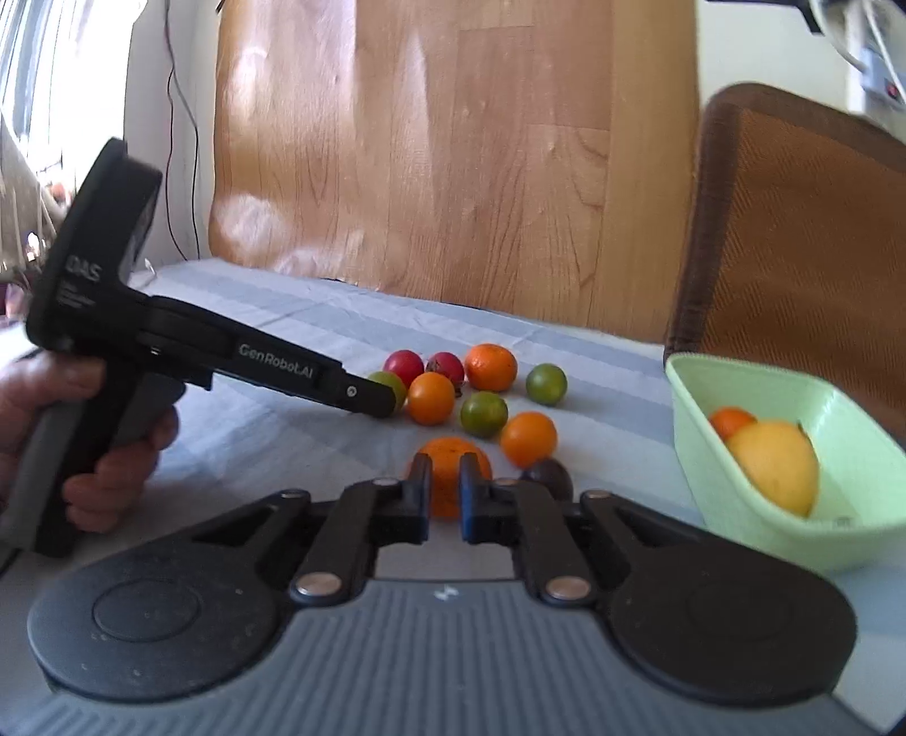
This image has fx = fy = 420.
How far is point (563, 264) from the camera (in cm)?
44.0
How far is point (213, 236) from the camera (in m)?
0.688
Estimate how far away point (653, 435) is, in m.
0.260
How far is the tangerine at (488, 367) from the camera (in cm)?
30.1
